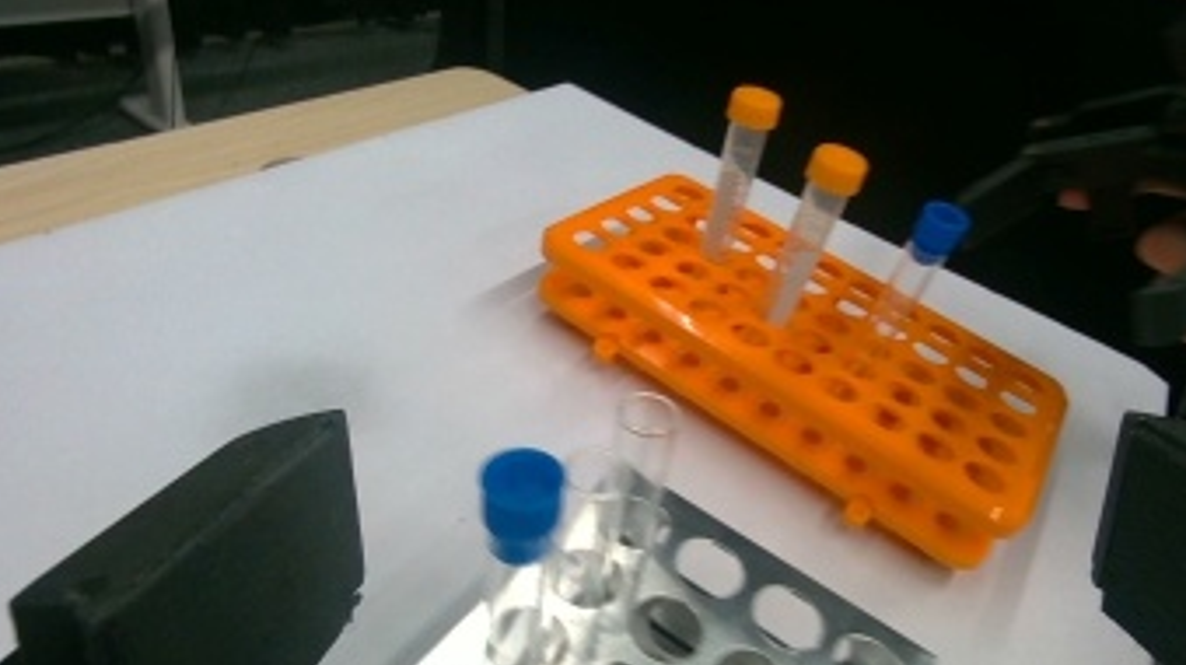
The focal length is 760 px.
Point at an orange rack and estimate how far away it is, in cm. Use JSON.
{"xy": [918, 425], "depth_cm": 31.5}
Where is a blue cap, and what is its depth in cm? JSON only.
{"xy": [519, 474], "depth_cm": 14.5}
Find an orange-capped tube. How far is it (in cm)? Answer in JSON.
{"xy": [834, 166], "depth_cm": 28.9}
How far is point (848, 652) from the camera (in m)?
0.198
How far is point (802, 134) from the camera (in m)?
1.218
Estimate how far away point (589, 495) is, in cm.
16.2
